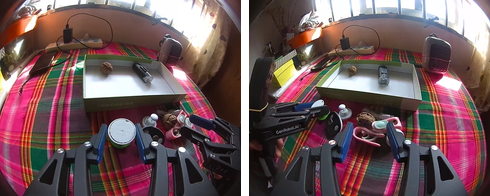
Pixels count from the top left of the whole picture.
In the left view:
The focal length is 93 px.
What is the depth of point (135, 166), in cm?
10.8
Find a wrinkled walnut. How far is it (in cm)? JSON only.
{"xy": [106, 68], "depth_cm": 20.1}
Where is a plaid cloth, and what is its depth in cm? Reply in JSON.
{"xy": [50, 108], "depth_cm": 13.1}
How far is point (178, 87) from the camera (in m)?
0.22
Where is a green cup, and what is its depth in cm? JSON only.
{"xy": [121, 135], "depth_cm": 10.3}
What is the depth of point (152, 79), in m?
0.23
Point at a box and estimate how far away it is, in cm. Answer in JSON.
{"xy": [129, 101], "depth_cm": 14.8}
